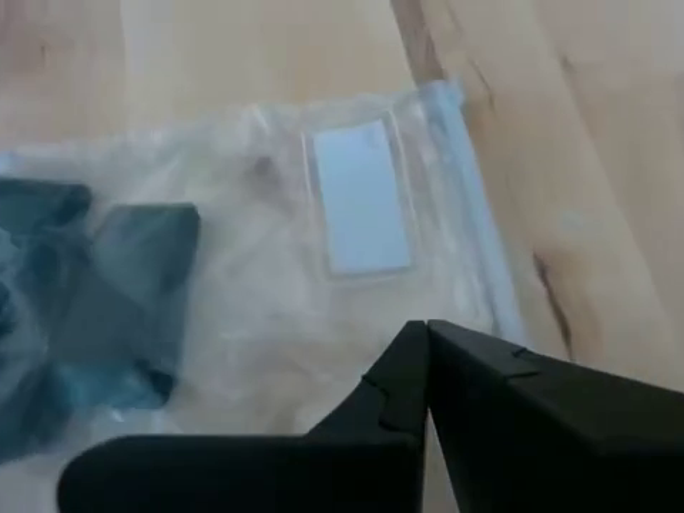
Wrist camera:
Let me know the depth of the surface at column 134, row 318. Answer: roughly 12.7 cm
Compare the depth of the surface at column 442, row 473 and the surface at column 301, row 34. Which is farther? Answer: the surface at column 301, row 34
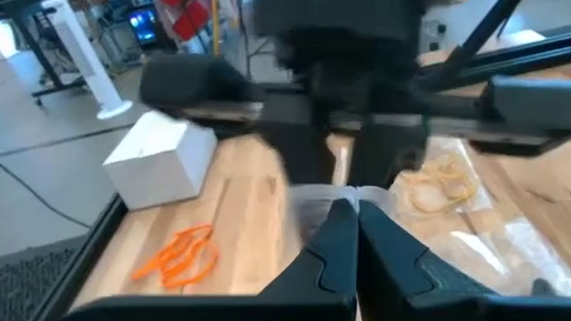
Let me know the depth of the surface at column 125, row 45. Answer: roughly 405.5 cm
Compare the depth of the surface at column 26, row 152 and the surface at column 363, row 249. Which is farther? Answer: the surface at column 26, row 152
